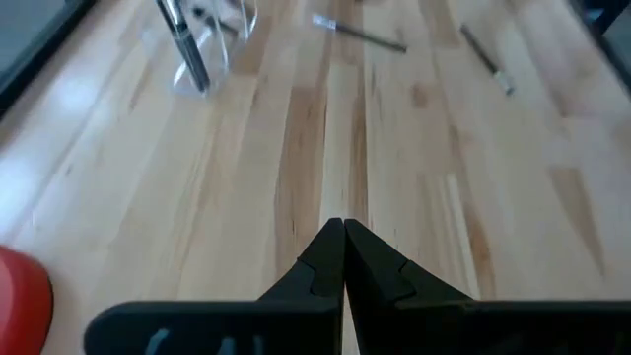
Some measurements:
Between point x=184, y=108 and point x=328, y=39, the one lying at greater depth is point x=328, y=39.
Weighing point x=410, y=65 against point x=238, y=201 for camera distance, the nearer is point x=238, y=201.
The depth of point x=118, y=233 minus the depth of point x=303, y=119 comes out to -7.6 cm.
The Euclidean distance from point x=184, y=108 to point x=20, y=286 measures 21.8 cm.
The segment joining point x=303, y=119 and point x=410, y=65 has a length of 16.7 cm.
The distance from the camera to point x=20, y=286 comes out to 23.3 cm.
